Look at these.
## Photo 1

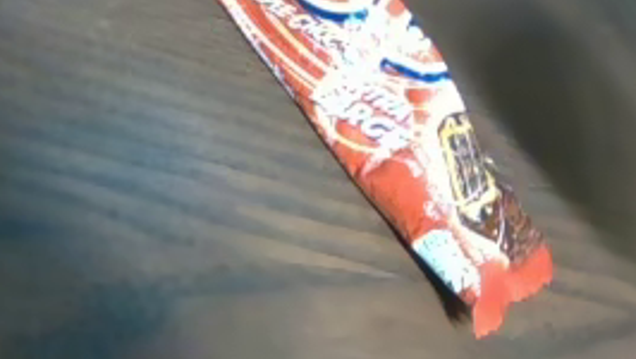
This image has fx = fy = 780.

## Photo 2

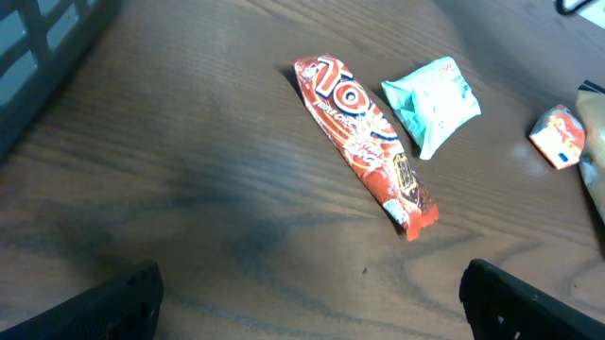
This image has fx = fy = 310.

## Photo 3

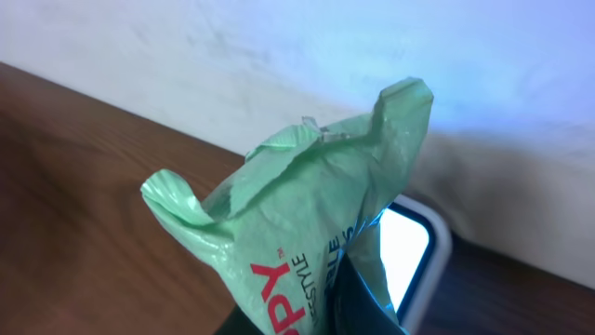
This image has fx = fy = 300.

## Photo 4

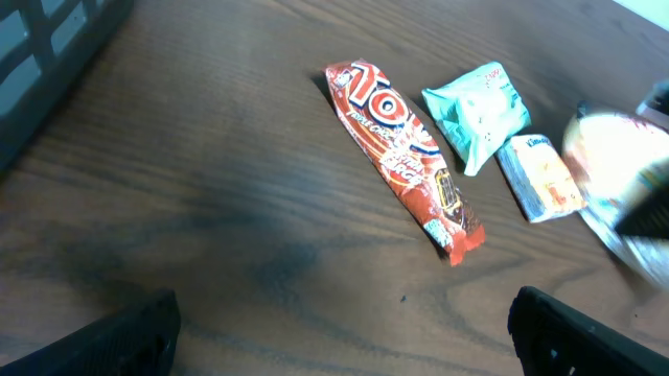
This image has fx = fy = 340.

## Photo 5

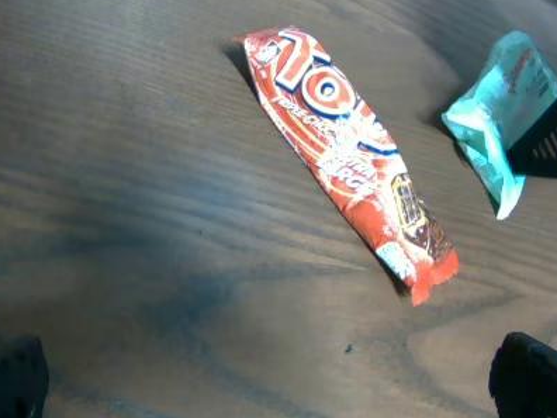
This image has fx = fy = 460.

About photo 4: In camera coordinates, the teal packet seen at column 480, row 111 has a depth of 11.1 inches.
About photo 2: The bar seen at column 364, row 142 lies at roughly 9.2 inches from the camera.
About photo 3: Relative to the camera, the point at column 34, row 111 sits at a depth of 17.1 inches.
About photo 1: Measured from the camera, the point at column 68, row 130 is 8.0 inches away.
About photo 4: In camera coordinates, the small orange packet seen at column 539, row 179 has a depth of 11.1 inches.
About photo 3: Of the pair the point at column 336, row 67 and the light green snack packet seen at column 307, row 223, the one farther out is the point at column 336, row 67.
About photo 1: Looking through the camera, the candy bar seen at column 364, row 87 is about 9.3 inches away.
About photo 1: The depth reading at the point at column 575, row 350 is 10.6 inches.
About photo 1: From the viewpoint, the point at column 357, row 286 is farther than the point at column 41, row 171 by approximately 1.5 inches.
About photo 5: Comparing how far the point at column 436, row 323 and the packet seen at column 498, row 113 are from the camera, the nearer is the point at column 436, row 323.
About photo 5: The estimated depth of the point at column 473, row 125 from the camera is 11.1 inches.
